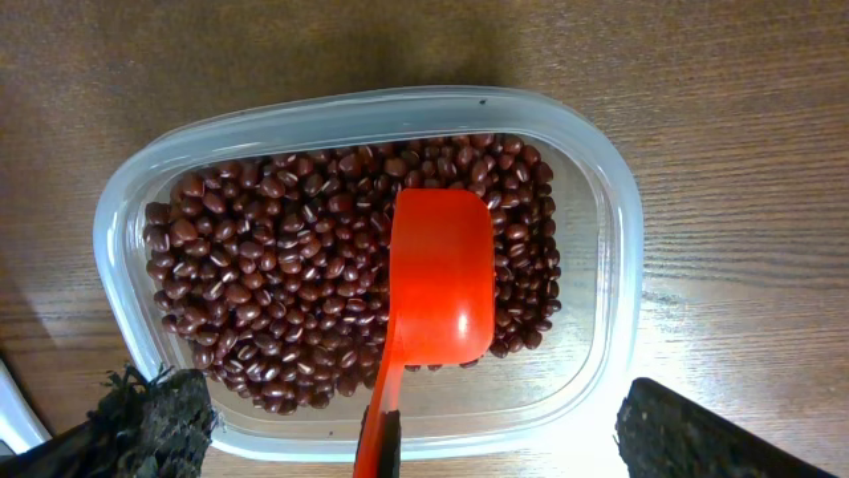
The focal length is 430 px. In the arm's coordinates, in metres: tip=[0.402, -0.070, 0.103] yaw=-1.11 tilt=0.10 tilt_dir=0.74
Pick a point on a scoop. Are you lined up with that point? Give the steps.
Scoop: at (441, 331)
Spot straight below the gripper: (424, 321)
Gap right in the picture ≈ 0.005 m
Gap up in the picture ≈ -0.004 m
Picture right, in the arm's axes = (cos(yaw), sin(yaw)) = (cos(-1.11), sin(-1.11)) = (0.445, -0.896)
Picture up, in the arm's axes = (-sin(yaw), cos(yaw)) = (0.896, 0.445)
Move = gap right × picture right + gap up × picture up = 0.005 × (0.445, -0.896) + (-0.004) × (0.896, 0.445) = (-0.001, -0.006) m
New position = tip + move = (0.402, -0.070) + (-0.001, -0.006) = (0.401, -0.076) m
Length of the move = √((-0.001)² + (-0.006)²) = 0.006 m
Lined up (within 0.02 m)? 0.006 < 0.02, so yes
